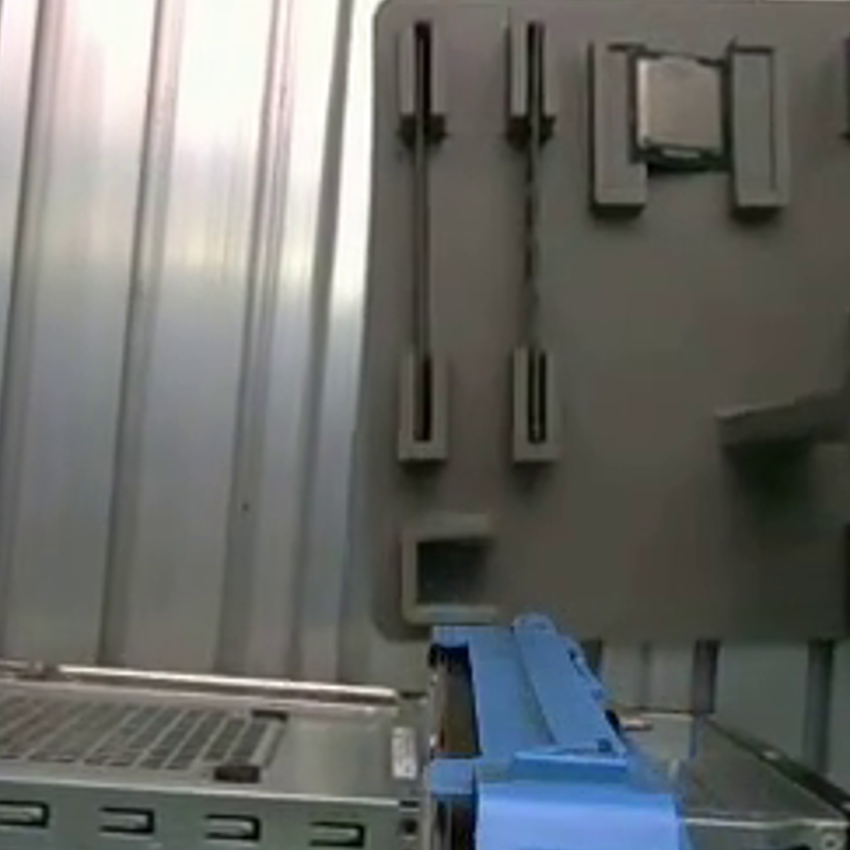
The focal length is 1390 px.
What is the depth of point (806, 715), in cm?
46.6
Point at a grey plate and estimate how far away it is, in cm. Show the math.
Position in the image: (687, 327)
Edge pixels: (681, 648), (690, 1)
Span in the image = sqrt((690 - 681)^2 + (648 - 1)^2) = 647 px
Real span: about 21.7 cm
Depth = focal length * real span / span in the image = 1390 * 21.7 / 647 = 46.6 cm
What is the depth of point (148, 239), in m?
0.463
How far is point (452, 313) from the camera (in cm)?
45.7
